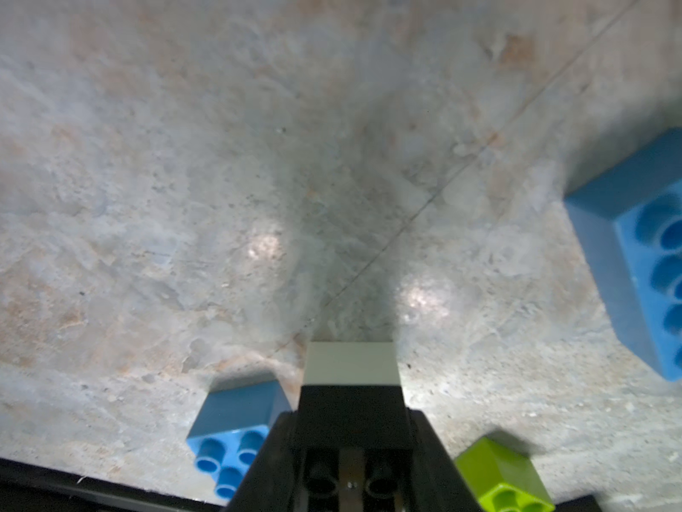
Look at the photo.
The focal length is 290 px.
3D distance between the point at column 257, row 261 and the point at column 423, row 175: 0.052 meters.
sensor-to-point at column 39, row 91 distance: 0.070 meters.
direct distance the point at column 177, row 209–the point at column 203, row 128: 0.022 meters.
